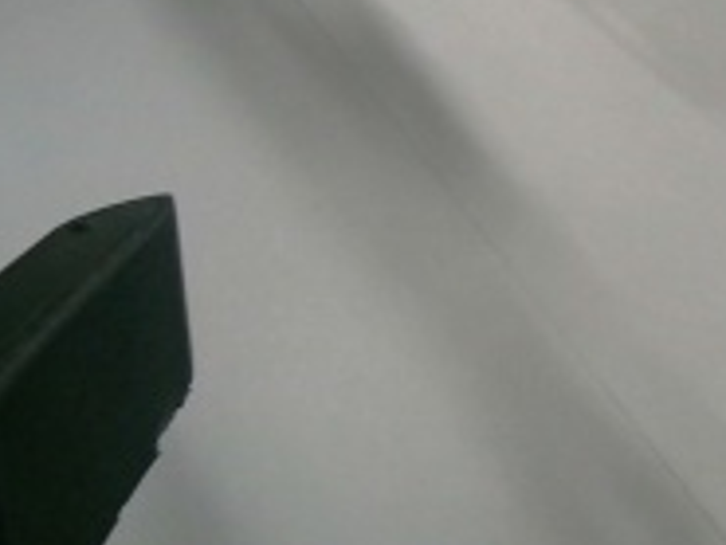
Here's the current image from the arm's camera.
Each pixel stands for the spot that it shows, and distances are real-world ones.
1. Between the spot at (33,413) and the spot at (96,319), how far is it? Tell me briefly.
About 1.1 centimetres, straight-line.
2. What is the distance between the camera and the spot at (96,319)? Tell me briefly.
Roughly 7.8 centimetres from the viewpoint.
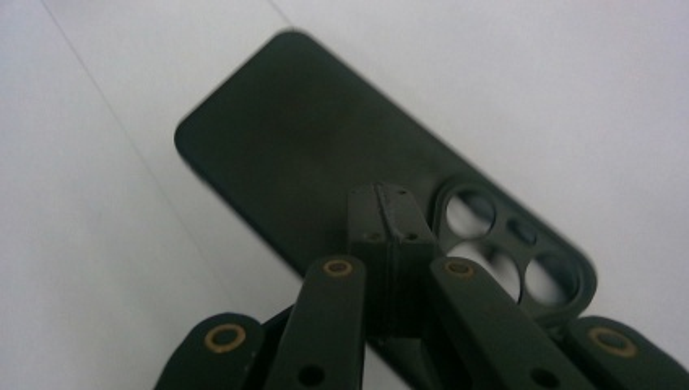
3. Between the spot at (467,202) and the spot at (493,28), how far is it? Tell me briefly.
About 8.7 centimetres, straight-line.
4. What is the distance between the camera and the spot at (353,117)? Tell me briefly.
Roughly 14.8 centimetres from the viewpoint.
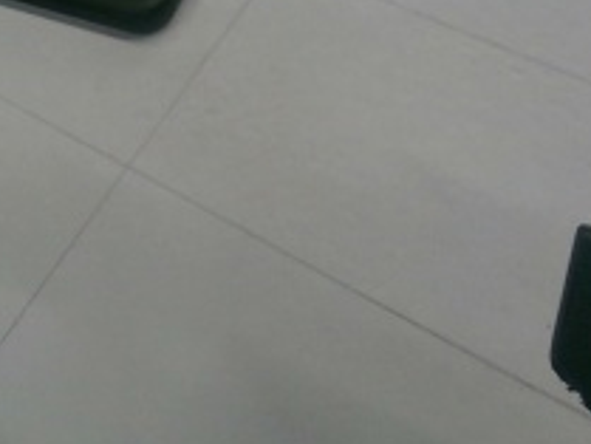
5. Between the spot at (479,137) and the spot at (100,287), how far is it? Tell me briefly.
About 11.8 centimetres, straight-line.
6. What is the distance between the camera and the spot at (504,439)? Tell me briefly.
Roughly 16.1 centimetres from the viewpoint.
